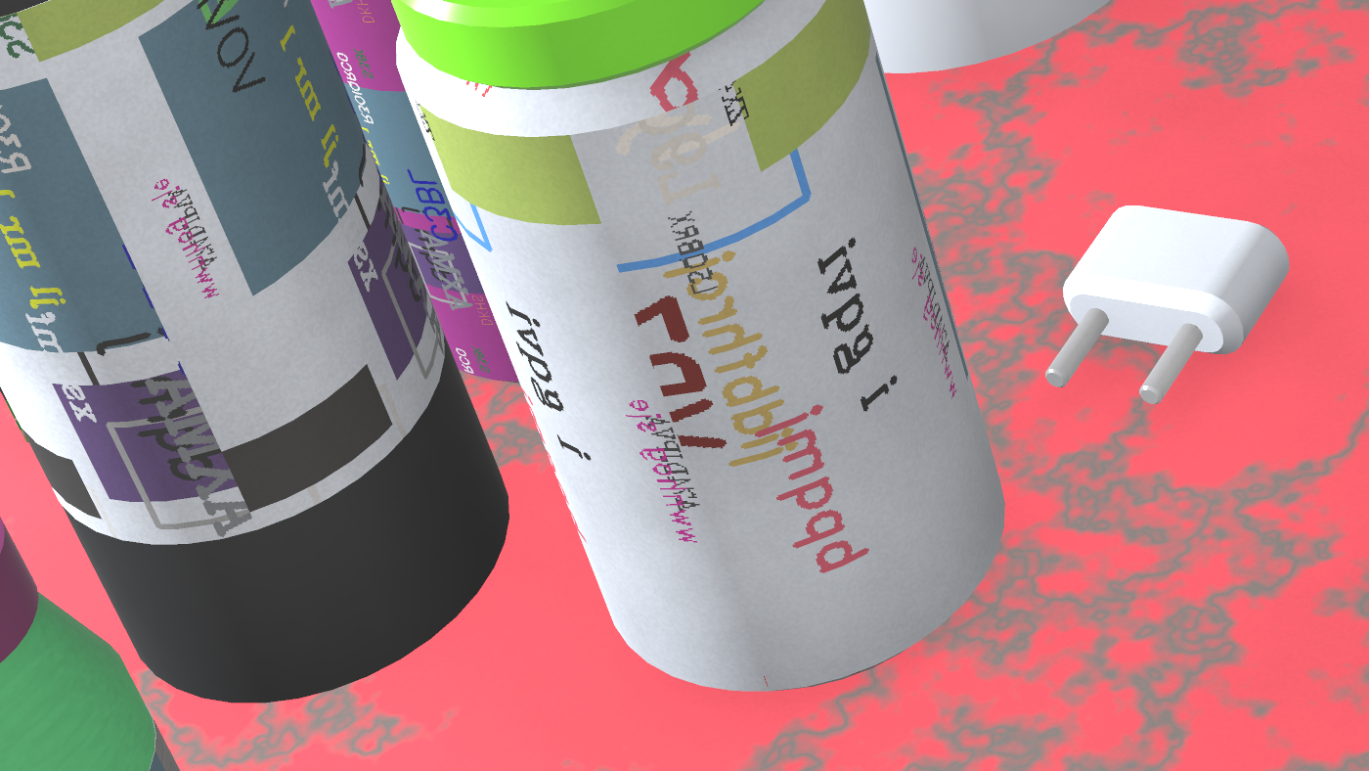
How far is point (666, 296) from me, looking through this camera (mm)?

About 535 millimetres.

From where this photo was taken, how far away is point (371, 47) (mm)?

About 626 millimetres.

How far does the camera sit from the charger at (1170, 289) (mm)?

About 628 millimetres.

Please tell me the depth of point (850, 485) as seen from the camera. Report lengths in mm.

About 565 millimetres.

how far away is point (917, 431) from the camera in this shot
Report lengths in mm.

About 570 millimetres.

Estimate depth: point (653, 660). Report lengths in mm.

About 600 millimetres.

